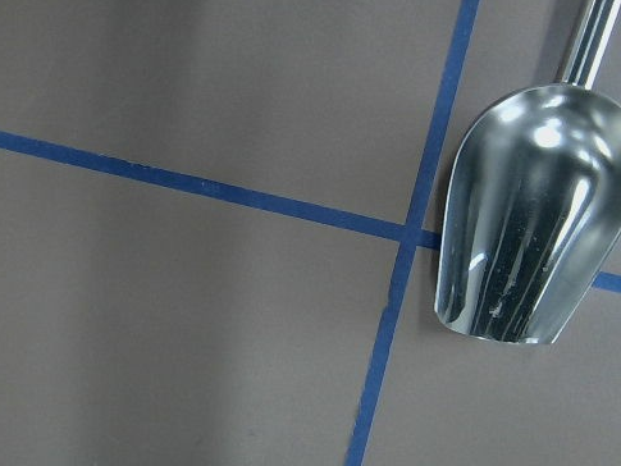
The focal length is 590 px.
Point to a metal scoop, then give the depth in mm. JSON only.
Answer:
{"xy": [535, 214], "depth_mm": 328}

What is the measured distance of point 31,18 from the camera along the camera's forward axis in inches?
13.16

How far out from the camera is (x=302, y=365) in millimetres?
356

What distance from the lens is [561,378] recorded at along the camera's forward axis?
14.26 inches

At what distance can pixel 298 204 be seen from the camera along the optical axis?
13.73 inches

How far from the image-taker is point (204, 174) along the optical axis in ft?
1.13

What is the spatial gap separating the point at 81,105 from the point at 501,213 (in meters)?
0.25

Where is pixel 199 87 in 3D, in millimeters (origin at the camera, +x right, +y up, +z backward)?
(-65, 85, -341)

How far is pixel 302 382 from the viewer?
1.171ft

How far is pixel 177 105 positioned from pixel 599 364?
0.958 feet

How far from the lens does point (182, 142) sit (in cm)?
34.3

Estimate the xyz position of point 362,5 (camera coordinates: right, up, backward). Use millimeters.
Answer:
(30, 131, -341)

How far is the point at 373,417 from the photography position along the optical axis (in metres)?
0.36

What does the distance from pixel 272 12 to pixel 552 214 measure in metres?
0.19

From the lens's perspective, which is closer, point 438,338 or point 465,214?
point 465,214

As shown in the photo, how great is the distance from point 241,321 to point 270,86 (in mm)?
140
